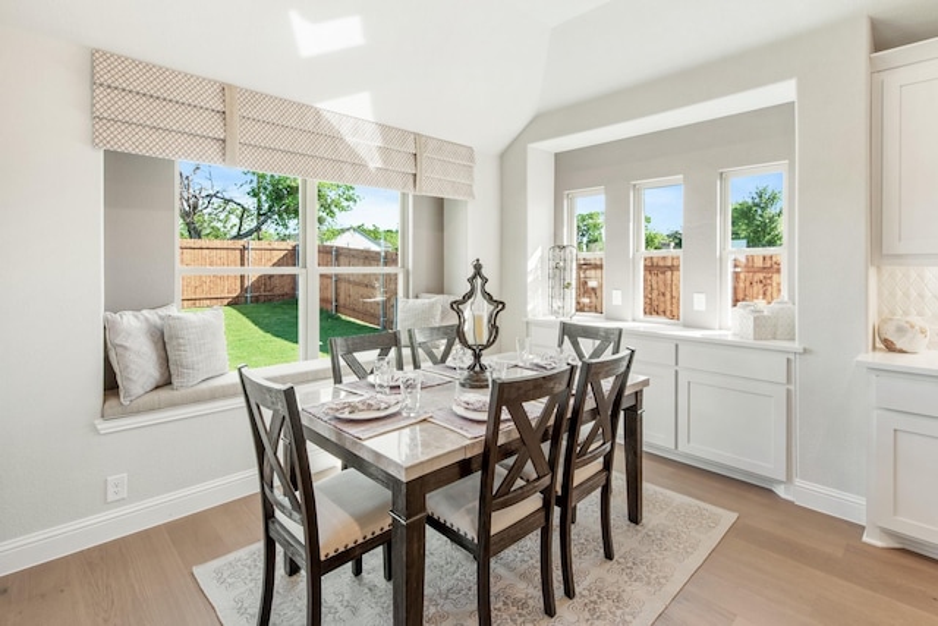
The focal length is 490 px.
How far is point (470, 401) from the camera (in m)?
2.025
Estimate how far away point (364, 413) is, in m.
1.914
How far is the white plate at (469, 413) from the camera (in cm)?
193.9
